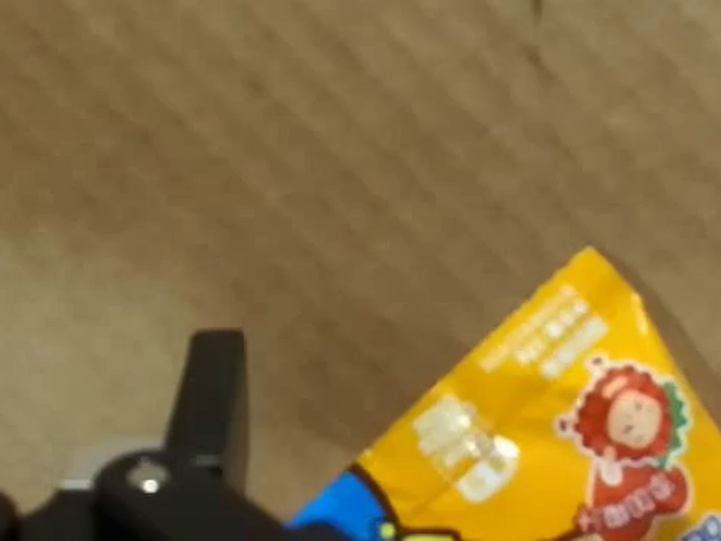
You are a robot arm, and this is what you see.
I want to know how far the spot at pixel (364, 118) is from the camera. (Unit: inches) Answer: 6.7 in
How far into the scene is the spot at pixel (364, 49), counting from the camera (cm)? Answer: 16.8 cm
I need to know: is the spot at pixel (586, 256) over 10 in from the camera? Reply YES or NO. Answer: NO
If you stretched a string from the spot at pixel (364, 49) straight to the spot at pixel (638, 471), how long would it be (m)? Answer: 0.076 m
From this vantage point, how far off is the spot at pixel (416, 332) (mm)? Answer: 176 mm
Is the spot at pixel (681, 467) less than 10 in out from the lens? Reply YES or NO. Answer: YES
